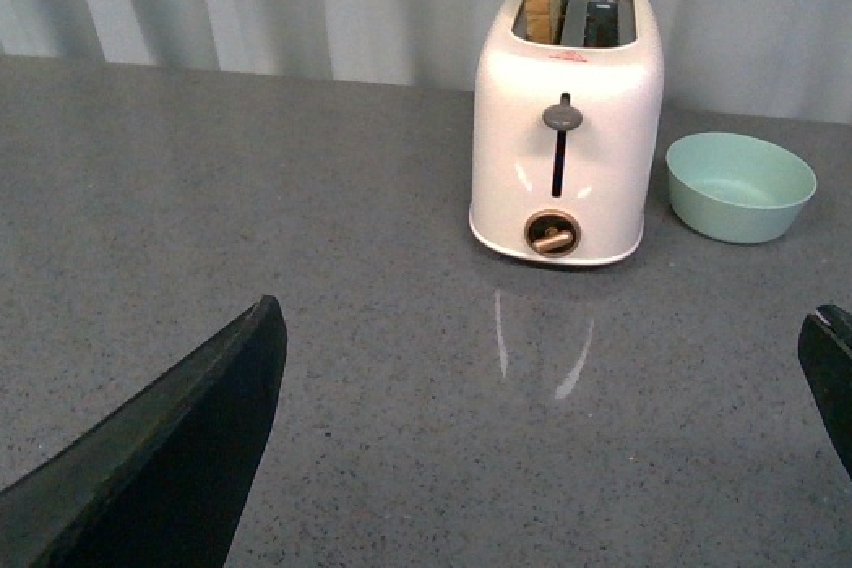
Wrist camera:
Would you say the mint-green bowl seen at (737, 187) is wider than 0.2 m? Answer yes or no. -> no
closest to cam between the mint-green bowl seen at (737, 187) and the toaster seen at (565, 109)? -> the toaster
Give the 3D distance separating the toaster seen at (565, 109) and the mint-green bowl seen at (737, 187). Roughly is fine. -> approx. 0.27 m
